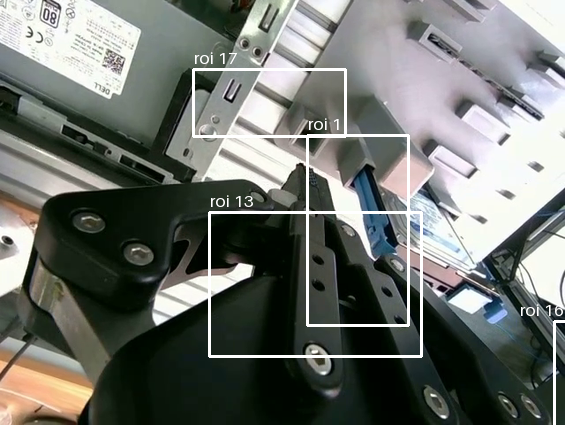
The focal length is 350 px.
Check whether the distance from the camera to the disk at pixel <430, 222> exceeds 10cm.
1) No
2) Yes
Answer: 2
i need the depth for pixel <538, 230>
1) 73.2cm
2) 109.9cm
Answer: 2
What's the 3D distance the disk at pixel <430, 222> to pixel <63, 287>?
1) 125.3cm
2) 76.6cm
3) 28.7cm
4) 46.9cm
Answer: 3
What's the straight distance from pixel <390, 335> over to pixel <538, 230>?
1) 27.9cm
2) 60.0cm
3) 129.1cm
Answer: 3
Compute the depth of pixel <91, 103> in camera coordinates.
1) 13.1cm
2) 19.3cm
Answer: 2
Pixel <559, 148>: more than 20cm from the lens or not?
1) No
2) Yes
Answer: 2
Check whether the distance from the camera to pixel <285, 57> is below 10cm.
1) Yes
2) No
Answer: 2
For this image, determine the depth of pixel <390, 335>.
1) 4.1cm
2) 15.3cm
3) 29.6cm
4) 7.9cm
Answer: 4
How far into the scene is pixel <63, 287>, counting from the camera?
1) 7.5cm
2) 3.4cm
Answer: 1
